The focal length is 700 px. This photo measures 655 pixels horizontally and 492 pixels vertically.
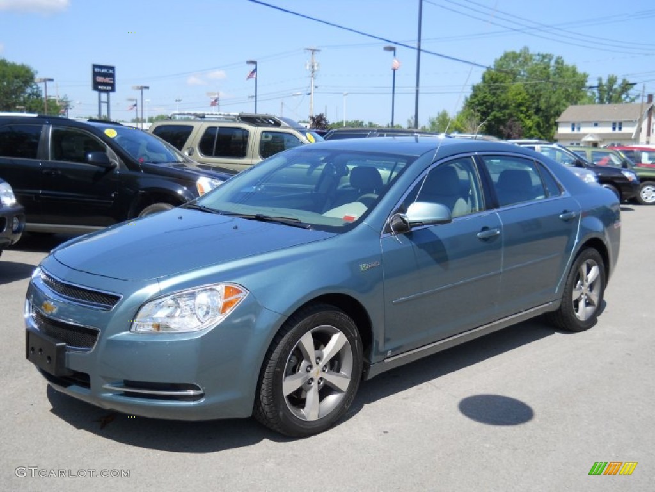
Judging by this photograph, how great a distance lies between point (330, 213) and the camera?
4.54 meters

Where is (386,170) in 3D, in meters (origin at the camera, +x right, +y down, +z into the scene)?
(0.40, -0.51, 4.75)

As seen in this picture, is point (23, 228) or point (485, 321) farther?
point (23, 228)

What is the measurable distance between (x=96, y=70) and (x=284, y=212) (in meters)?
46.2

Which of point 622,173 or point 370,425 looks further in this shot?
point 622,173

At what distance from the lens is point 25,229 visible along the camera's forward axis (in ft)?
30.9

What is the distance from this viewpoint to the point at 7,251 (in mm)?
9750

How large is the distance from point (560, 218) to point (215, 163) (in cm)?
811

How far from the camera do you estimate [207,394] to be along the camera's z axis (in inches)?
138

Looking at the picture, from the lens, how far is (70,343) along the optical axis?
3.63 metres

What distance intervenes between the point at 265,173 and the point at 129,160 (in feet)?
15.1

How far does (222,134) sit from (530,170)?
802cm

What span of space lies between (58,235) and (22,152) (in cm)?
197

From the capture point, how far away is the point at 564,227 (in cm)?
573

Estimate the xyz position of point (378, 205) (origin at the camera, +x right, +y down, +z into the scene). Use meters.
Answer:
(0.32, -0.26, 4.41)

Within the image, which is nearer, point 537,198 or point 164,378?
point 164,378

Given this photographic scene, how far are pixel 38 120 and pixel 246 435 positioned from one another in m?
7.27

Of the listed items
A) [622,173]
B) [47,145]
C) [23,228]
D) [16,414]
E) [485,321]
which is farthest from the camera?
[622,173]

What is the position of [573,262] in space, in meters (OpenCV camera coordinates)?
(2.08, 0.14, 5.91)

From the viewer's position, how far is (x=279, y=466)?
3553 millimetres

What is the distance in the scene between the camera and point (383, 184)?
182 inches

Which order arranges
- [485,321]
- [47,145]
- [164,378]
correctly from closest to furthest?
[164,378]
[485,321]
[47,145]

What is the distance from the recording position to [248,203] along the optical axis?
16.1ft
